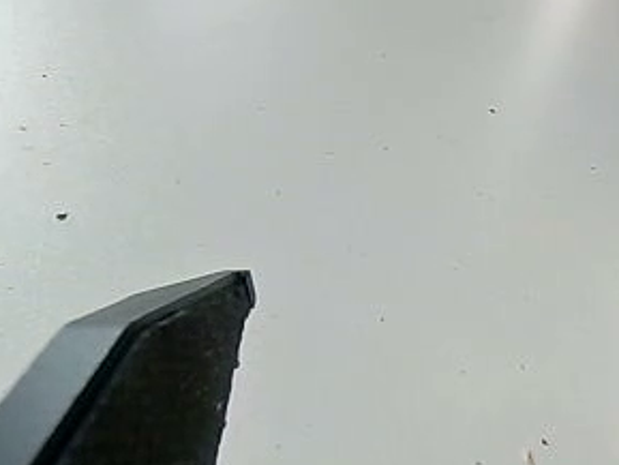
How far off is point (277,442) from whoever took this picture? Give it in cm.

12.7 cm

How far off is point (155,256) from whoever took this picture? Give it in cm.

16.3 cm

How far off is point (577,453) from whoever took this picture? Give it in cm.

13.2 cm

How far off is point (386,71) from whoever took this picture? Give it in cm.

26.1 cm

